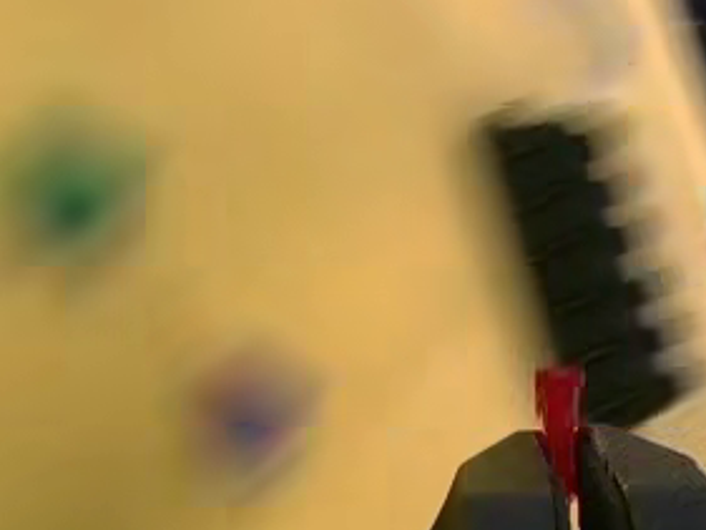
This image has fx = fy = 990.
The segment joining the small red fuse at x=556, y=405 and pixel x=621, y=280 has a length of 20.1 centimetres.
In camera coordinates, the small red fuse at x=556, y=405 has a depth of 9.5 centimetres.
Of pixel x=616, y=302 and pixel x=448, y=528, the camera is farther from pixel x=616, y=302.
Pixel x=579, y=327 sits 28.4 centimetres from the camera.
